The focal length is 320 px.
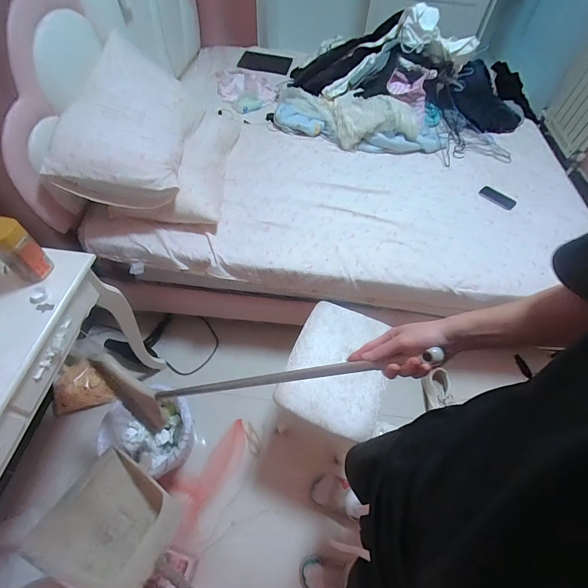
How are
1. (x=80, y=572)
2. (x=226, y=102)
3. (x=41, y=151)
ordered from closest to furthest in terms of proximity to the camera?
(x=80, y=572) → (x=41, y=151) → (x=226, y=102)

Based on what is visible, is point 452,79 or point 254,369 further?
point 452,79

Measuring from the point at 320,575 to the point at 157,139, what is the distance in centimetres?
152.4

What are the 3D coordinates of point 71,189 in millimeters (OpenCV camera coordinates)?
(-705, -331, 1025)

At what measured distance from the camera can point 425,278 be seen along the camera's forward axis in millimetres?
1130

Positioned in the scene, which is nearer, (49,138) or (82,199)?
(49,138)

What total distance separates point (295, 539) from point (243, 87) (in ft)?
7.090

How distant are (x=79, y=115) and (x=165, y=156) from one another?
26.8 centimetres

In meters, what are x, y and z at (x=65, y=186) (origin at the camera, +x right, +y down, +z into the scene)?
(-0.717, -0.337, 1.014)

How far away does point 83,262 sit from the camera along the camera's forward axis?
82.4cm

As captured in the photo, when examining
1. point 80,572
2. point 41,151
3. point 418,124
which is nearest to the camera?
point 80,572

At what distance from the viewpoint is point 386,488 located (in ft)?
1.347

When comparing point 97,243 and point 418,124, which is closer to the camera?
point 97,243

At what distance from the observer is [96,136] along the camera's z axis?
3.411 feet

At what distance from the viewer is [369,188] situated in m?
1.372

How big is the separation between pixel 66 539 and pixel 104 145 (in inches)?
42.18

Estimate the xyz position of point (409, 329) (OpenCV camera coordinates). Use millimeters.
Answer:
(167, 52, 468)

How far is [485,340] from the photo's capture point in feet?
1.423

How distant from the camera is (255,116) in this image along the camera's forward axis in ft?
5.547

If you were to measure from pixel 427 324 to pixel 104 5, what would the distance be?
1.529 metres

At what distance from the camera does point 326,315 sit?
1.055 metres

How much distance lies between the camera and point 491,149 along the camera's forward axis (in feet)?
5.478

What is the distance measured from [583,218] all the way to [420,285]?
96.5 cm
